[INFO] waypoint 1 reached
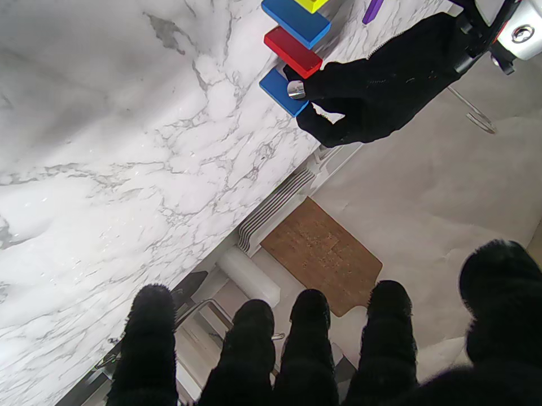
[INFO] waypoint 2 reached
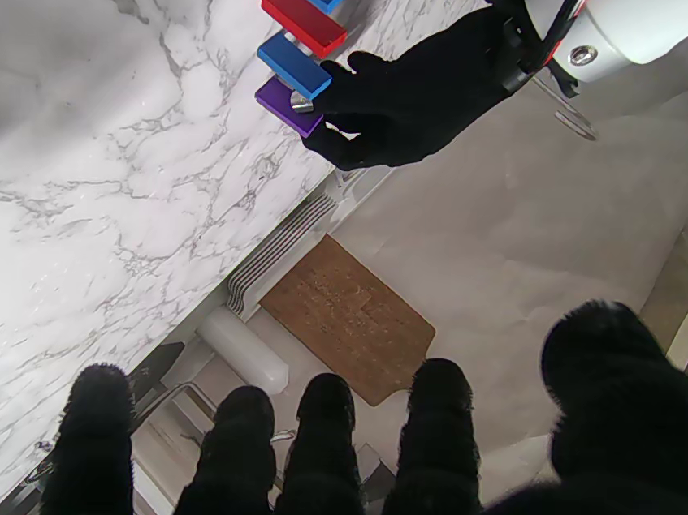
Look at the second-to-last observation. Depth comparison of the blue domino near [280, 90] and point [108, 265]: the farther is point [108, 265].
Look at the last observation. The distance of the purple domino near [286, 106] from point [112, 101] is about 12.7 cm.
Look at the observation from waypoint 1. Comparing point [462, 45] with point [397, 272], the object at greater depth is point [397, 272].
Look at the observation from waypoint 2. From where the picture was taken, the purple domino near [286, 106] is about 29.1 cm away.
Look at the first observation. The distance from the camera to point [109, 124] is 18.0 cm.
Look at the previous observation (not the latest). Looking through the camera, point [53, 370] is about 41.5 cm away.
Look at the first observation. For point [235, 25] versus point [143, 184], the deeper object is point [143, 184].
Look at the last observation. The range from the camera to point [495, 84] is 26.6 cm.
